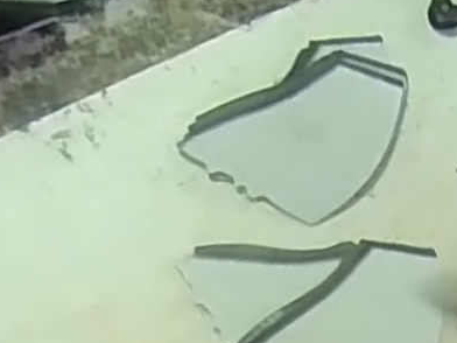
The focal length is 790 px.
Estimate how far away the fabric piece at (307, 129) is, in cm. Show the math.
Edge pixels: (192, 162), (380, 38)
Physical size ≈ 9.8 cm
Apparent size = √((380 − 192)² + (162 − 38)²) = 225 px
Depth = focal length × physical size ÷ apparent size = 790 × 9.8 ÷ 225 = 34.4 cm
